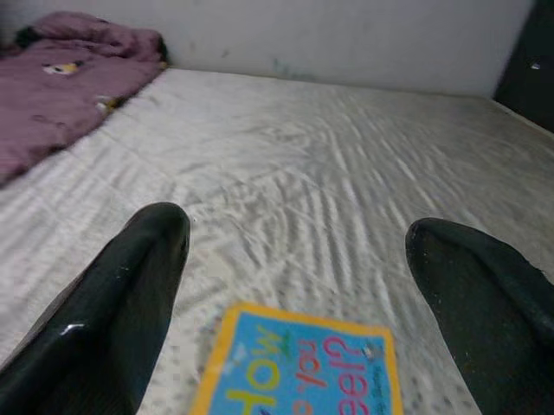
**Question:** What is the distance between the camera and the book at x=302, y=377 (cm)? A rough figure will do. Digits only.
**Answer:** 34

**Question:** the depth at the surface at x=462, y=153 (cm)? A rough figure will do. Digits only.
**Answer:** 88

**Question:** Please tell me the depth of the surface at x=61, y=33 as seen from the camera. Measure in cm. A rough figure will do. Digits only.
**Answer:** 113

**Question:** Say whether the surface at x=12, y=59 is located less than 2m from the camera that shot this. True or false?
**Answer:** True

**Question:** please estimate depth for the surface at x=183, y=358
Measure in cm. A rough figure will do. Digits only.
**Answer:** 35

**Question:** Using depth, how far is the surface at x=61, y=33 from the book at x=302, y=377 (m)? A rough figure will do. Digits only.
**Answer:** 1.31

